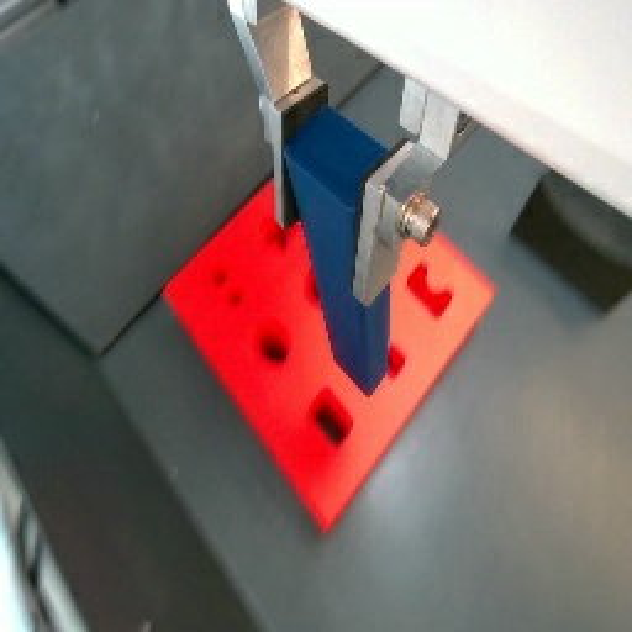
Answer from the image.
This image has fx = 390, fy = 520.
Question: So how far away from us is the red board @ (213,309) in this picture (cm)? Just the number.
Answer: 36.9

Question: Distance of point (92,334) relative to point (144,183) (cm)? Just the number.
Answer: 12.9

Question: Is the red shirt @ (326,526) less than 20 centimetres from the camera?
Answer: no red shirt in view

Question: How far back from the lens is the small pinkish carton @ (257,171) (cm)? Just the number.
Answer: no small pinkish carton visible

